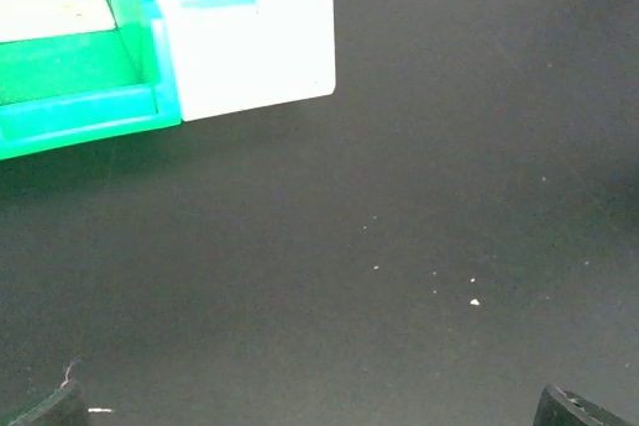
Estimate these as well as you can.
Q: Would panning the wrist camera slightly right bring the green plastic bin at x=115, y=72 nearer the image centre?
A) no
B) yes
A: A
Q: Looking at this photo's reflection in a mirror, which side of the picture is the green plastic bin at x=115, y=72 on, left or right?
A) right
B) left
A: A
